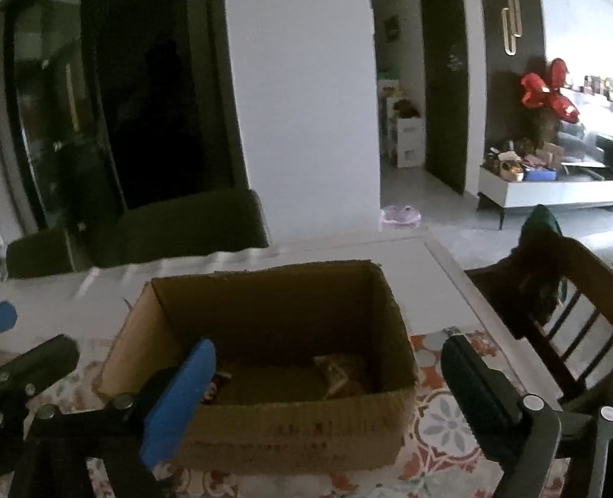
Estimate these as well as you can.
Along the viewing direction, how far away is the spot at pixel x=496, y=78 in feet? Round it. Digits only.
6
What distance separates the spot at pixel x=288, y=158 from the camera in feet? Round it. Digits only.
4
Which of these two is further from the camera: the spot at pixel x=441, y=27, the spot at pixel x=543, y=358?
spot at pixel x=441, y=27
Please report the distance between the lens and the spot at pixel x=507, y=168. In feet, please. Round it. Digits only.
6
